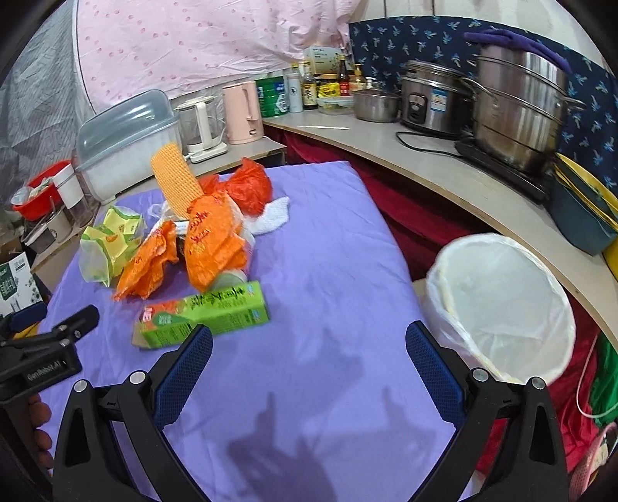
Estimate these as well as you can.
- is the surface at x=259, y=280 closer than 420 millimeters to the camera
Reply YES or NO.
- YES.
- The surface at x=223, y=128 is less than 300 millimeters from camera, true? Reply YES or NO.
- NO.
- Which sits in front relative to the camera, the surface at x=282, y=430 or the surface at x=249, y=257?
- Of the surface at x=282, y=430 and the surface at x=249, y=257, nearest the camera position is the surface at x=282, y=430.
- How much is the distance from the surface at x=282, y=430 to the surface at x=230, y=411?
- Going straight from the surface at x=282, y=430 to the surface at x=230, y=411 covers 52 millimeters.
- the depth at the surface at x=360, y=134?
- In this image, the depth of the surface at x=360, y=134 is roughly 623 millimeters.
- depth from camera for the surface at x=190, y=105
- Relative to the camera, the surface at x=190, y=105 sits at a depth of 600 millimeters.
